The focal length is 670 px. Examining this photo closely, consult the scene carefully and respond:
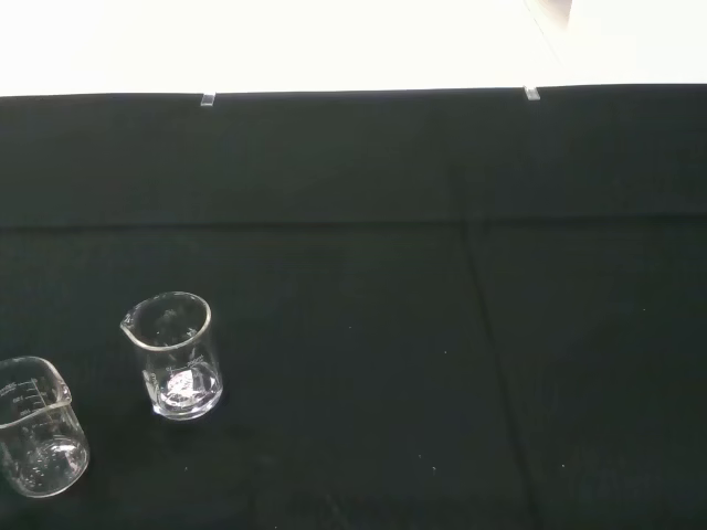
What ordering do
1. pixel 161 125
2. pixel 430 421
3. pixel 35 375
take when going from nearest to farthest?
pixel 35 375, pixel 430 421, pixel 161 125

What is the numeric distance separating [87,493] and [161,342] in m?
0.132

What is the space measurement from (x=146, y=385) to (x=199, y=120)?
19.43 inches

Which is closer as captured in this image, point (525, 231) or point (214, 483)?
point (214, 483)

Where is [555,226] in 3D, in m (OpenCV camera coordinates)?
(0.238, -0.047, 0.813)

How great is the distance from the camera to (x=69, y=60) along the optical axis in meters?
1.114

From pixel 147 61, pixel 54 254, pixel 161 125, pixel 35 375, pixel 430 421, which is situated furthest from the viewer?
pixel 147 61

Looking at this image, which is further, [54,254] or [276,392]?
[54,254]

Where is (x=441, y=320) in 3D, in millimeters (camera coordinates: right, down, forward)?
(87, 57, 692)

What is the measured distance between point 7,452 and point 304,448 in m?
0.225

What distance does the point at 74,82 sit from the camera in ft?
3.487

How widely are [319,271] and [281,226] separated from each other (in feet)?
0.308

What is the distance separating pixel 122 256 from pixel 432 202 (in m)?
0.375

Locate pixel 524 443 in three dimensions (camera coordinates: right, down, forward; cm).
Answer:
(14.4, 15.3, 58.3)

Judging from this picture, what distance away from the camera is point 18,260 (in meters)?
0.753

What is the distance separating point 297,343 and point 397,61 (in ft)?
2.170

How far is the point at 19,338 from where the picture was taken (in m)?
0.666

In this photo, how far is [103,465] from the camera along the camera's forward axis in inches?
22.15

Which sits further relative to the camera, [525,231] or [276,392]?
[525,231]

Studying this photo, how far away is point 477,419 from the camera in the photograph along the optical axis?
0.601 meters

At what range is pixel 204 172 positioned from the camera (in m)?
0.891

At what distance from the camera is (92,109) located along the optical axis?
39.81 inches

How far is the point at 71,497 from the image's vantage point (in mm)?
540
